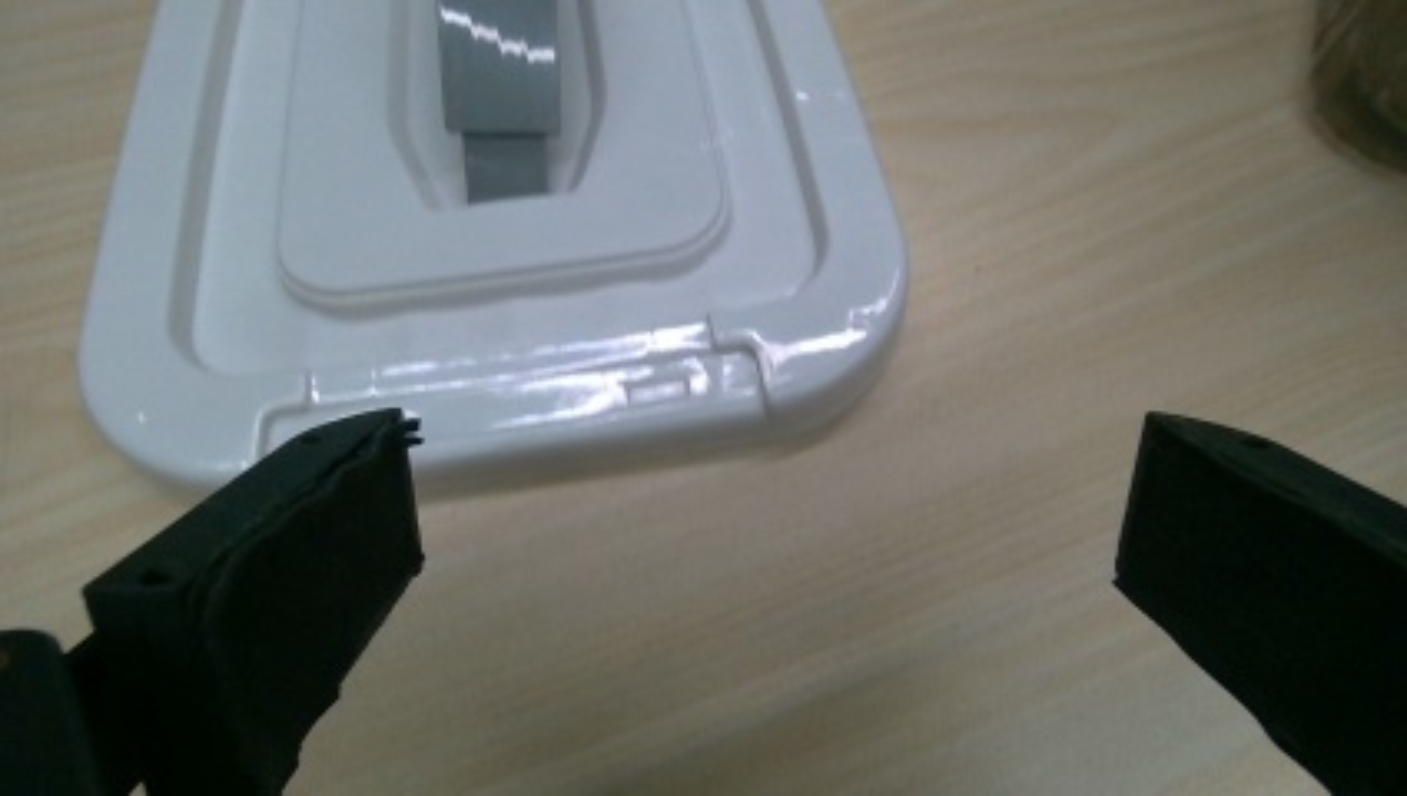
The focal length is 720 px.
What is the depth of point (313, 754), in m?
0.117
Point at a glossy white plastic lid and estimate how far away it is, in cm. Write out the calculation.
Pixel: (658, 306)
Opposite edges: (104, 243), (900, 243)
Span in pixels = 900 − 104 = 796 px
Actual span ≈ 16.7 cm
Distance from the camera = focal length × actual span ÷ span in pixels = 720 × 16.7 ÷ 796 = 15.1 cm
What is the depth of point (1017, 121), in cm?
18.5
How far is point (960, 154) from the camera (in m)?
0.179
